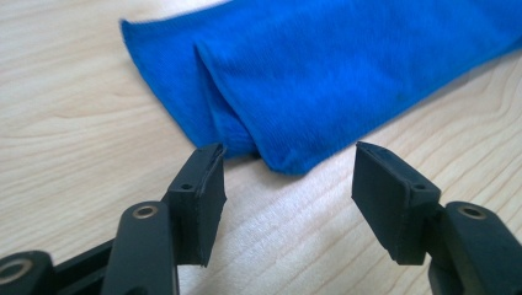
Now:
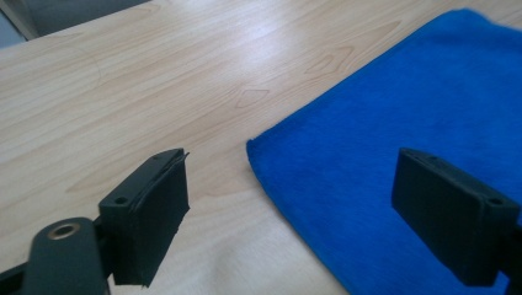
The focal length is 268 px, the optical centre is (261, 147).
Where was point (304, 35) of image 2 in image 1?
out of view
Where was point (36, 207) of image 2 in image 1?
out of view
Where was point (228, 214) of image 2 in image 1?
[75, 137]
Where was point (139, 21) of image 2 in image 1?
out of view
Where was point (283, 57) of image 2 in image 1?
out of view
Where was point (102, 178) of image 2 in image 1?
out of view
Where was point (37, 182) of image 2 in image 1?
out of view
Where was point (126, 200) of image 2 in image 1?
on the gripper
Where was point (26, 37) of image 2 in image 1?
out of view
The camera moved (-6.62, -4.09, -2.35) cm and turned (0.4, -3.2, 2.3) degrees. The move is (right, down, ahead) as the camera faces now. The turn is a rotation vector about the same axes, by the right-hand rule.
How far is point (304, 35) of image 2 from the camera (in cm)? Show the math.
Match in image 1: out of view, so can't triangulate
Depth ≈ 26.0 cm
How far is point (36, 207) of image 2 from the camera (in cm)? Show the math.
Match in image 1: out of view, so can't triangulate
Depth ≈ 16.3 cm
